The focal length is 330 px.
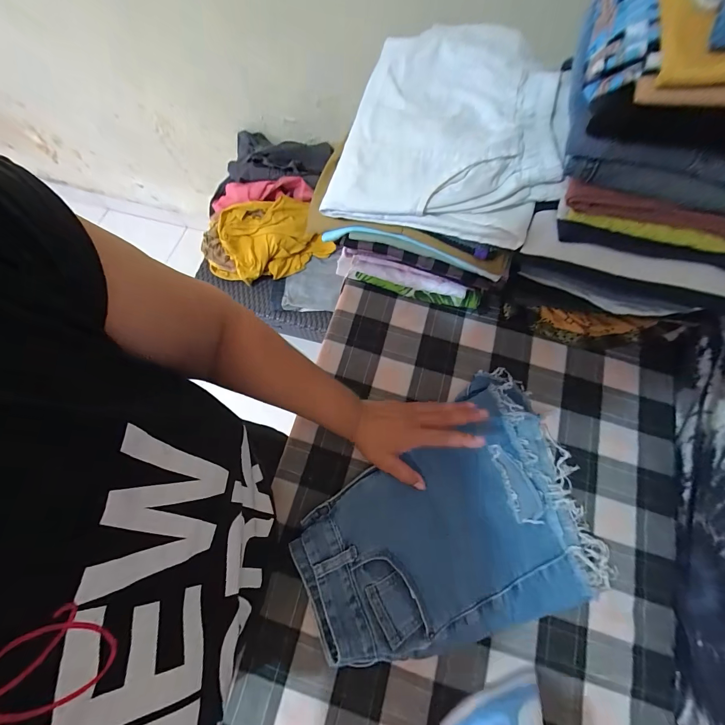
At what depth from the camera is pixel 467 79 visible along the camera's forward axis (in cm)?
40.0

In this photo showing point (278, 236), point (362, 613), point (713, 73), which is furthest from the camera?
point (278, 236)

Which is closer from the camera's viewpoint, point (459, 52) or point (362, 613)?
point (362, 613)

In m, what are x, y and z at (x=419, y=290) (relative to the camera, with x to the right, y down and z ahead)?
(0.086, -0.108, 0.498)

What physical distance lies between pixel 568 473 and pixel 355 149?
50.0 centimetres

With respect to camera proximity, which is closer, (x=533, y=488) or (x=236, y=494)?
(x=236, y=494)

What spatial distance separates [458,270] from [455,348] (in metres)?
0.12

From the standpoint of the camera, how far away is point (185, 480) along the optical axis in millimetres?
227

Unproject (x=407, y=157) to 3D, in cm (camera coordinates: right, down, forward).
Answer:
(5.3, -23.8, 38.6)

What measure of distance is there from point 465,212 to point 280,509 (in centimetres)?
42.0

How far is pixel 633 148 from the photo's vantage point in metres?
0.28

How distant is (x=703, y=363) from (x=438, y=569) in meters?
0.48

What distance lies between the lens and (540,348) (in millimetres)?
499

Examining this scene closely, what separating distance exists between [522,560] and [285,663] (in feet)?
0.98

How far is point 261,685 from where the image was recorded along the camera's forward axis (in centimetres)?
36.7

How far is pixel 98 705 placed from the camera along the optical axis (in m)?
0.16

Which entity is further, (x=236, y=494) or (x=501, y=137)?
(x=501, y=137)

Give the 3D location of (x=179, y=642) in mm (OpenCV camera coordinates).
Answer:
(-114, 174, 207)

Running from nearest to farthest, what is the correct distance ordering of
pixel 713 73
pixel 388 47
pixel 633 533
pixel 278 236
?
pixel 713 73
pixel 633 533
pixel 388 47
pixel 278 236

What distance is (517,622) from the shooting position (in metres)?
0.39

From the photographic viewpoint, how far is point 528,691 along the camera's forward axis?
35.4 cm

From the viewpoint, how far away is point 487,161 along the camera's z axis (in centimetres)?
36.9

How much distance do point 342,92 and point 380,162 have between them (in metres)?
0.53
